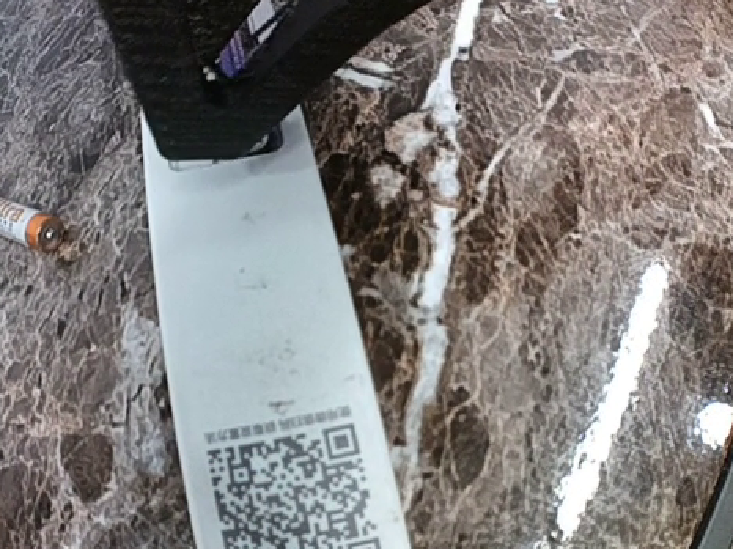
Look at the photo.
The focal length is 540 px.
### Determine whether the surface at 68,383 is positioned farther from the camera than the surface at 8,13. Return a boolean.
false

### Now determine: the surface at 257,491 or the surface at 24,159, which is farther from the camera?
I think the surface at 24,159.

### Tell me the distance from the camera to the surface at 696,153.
I'd estimate 12 cm.

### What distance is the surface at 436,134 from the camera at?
The surface at 436,134 sits about 13 cm away.

